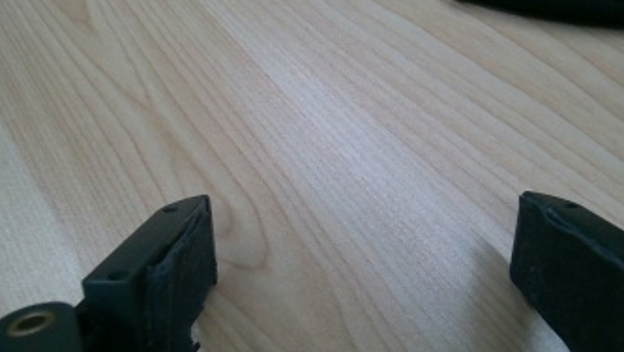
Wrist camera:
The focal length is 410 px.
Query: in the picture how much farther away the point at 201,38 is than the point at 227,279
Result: 4.7 cm
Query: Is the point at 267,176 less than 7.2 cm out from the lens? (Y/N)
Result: N
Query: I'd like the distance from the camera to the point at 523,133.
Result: 12.4 cm
